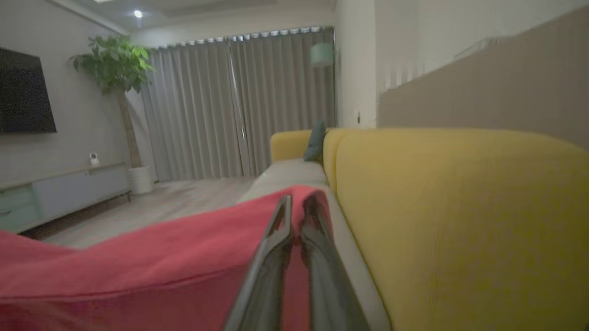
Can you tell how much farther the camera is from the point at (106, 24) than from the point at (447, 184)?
Roughly 8.1 feet farther from the camera.

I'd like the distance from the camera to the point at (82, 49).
Maybe 8.1 feet.

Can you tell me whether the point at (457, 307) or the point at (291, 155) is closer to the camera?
The point at (457, 307) is closer to the camera.

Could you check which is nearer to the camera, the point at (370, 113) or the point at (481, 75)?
The point at (481, 75), by the look of it.

